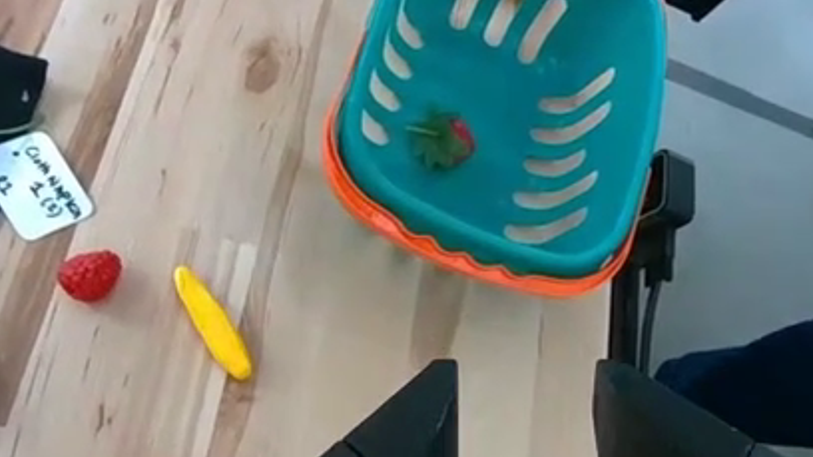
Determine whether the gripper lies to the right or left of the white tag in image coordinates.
right
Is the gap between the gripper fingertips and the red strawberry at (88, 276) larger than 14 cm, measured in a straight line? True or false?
True
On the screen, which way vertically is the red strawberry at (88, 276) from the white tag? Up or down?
down
